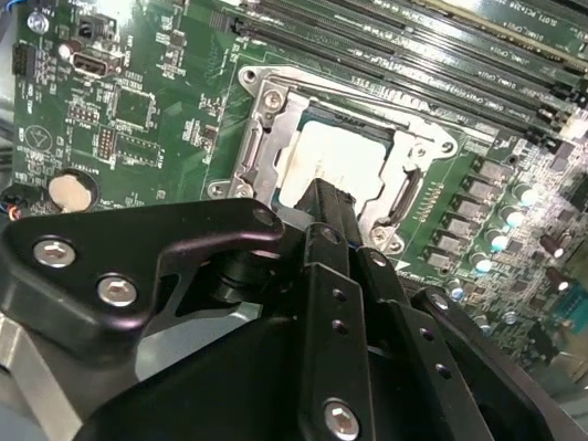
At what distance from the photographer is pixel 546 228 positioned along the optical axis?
22.3 cm

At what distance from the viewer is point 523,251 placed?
0.230m

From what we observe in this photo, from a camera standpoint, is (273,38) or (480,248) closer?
(273,38)

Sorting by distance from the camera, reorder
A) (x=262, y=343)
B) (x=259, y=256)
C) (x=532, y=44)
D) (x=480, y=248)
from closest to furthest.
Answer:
(x=262, y=343) < (x=259, y=256) < (x=532, y=44) < (x=480, y=248)

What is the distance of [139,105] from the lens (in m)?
0.198

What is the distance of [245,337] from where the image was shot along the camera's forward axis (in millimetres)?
79

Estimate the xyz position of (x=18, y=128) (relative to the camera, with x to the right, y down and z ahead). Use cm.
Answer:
(-12.9, -4.3, 20.4)

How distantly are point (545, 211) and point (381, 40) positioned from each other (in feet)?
0.396

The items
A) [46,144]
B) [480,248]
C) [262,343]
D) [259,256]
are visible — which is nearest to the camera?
[262,343]

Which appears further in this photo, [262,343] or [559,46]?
[559,46]

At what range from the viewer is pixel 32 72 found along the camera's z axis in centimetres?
19.0

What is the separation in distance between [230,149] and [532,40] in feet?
0.449

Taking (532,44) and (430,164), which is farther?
(430,164)

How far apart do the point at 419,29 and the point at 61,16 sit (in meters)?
0.148

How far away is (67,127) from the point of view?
20.3cm

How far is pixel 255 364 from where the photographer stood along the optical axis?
74 millimetres

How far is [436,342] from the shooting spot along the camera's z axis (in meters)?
0.092

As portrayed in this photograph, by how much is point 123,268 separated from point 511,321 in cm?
23.9

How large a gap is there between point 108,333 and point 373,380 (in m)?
0.049

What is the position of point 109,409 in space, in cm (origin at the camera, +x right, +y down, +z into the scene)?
(-2.4, 2.5, 5.6)

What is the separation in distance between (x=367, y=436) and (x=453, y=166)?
0.560 feet

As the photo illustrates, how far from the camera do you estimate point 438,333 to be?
0.318 ft

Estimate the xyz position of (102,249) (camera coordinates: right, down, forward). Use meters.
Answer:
(-0.033, 0.005, 0.076)
